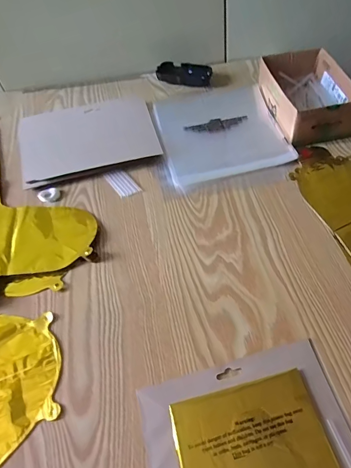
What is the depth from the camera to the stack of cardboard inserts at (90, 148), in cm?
61.9
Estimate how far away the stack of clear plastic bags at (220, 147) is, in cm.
64.1
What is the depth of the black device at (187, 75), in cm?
72.5
